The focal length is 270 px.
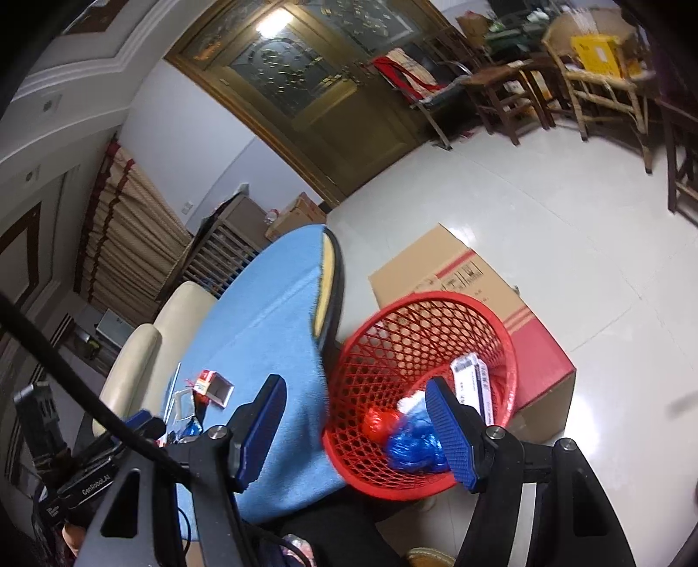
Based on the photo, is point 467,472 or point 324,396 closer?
point 467,472

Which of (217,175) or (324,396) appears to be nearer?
(324,396)

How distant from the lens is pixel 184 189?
2.454 meters

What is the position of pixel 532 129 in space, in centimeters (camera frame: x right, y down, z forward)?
(125.1, -124.4, 124.5)

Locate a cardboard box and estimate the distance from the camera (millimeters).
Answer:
(471, 278), 470 millimeters

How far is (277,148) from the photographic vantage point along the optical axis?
2304 mm

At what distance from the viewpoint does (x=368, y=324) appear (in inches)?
14.74

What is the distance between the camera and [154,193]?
2360 mm

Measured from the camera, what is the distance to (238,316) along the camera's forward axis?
659mm

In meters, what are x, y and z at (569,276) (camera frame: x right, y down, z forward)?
(0.780, -0.111, 0.727)

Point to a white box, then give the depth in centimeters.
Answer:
(469, 384), 29.8 centimeters

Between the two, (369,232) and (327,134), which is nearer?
(369,232)

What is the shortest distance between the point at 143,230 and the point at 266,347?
3486 millimetres

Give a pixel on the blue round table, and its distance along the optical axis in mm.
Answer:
[271,295], 559 mm

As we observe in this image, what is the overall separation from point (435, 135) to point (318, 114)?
1.220m

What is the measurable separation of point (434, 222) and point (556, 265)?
819mm

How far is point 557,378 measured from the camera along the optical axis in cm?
27.0

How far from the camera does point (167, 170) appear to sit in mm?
2254

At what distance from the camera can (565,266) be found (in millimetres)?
757

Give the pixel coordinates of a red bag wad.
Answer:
(378, 424)

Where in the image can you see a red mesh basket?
(496, 336)

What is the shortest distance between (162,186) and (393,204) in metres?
2.695

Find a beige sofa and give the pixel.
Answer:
(144, 348)
